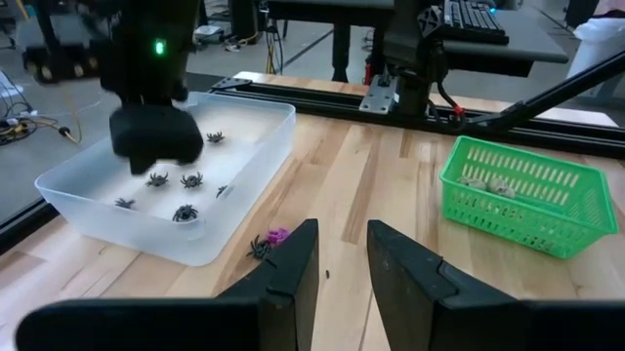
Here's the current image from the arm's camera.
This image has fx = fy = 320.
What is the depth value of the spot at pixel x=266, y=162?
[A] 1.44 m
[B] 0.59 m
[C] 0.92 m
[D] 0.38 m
[D] 0.38 m
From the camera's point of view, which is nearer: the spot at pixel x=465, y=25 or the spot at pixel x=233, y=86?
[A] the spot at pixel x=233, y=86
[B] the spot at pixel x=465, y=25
[A] the spot at pixel x=233, y=86
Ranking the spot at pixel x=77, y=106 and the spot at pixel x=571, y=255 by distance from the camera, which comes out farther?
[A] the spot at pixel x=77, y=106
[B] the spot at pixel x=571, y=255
[A] the spot at pixel x=77, y=106
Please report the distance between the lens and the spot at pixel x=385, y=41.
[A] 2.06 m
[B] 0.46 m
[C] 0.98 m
[B] 0.46 m
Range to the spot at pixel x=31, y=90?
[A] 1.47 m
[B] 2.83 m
[B] 2.83 m
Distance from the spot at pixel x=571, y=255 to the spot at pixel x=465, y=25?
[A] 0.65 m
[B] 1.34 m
[A] 0.65 m
